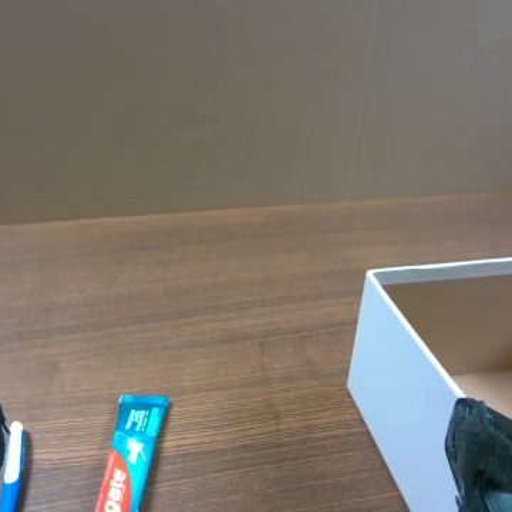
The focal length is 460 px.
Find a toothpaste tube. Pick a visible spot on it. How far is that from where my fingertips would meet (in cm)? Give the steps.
Where the fingertips would meet: pixel (223, 420), depth ~ 9.5 cm
Toothpaste tube: pixel (144, 410), depth ~ 31.5 cm
Ahead = object depth - fingertip depth = 31.5 - 9.5 = 22.0 cm
Right of the fingertips ~ -5.6 cm
Down from the fingertips ~ 7.1 cm
Straight-line distance = sqrt(ahead**2 + right**2 + down**2) = sqrt(22.0**2 + (-5.6)**2 + 7.1**2) = 23.8 cm
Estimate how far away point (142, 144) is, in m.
0.568
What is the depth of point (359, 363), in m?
0.313
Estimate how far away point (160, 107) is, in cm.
54.8
